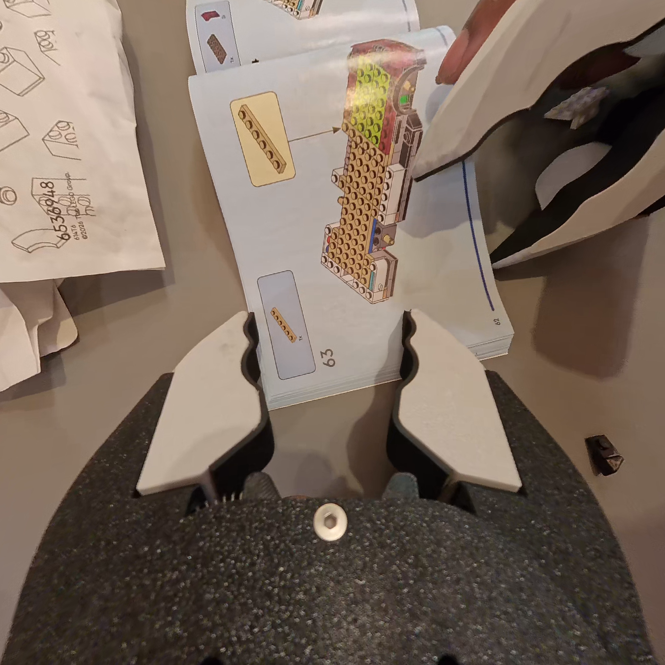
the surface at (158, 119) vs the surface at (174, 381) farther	surface at (158, 119)
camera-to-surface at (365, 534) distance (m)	0.048
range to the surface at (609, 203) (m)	0.113
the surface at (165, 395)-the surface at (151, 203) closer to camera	surface at (165, 395)
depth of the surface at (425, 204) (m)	0.143
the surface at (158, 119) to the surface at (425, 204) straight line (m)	0.163
